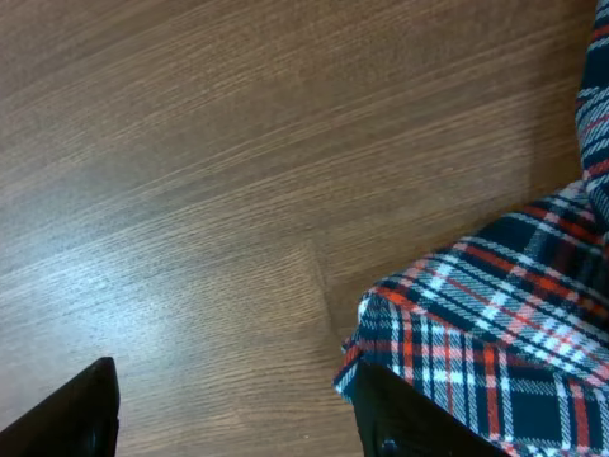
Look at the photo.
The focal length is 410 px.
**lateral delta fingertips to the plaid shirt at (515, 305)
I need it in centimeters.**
12.4 to the right

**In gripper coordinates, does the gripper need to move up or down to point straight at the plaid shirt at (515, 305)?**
down

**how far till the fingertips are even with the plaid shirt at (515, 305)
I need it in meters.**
0.085

